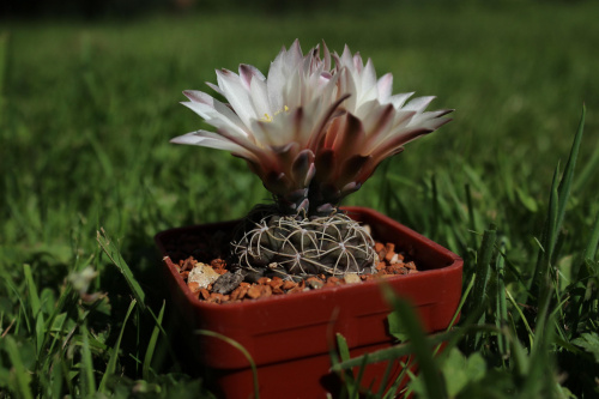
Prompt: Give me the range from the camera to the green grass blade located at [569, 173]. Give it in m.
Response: 0.245

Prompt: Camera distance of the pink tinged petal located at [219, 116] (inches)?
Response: 9.0

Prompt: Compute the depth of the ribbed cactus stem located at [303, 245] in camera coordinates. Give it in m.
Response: 0.234

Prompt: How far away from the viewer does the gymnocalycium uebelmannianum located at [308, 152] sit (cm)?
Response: 22.4

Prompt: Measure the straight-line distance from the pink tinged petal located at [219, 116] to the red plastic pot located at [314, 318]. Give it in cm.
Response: 5.4

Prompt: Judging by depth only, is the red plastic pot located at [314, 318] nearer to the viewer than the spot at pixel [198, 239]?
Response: yes

